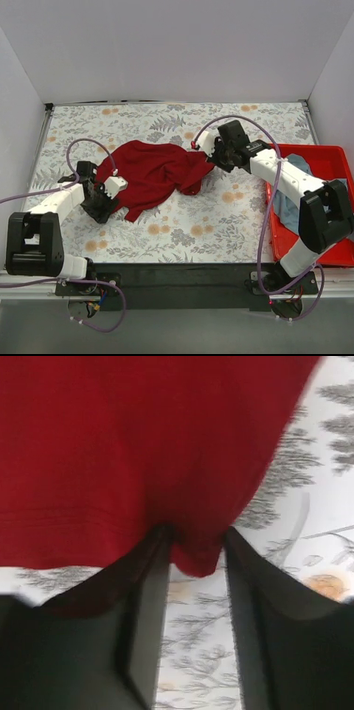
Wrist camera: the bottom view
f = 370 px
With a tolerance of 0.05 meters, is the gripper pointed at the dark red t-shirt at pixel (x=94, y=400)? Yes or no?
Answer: no
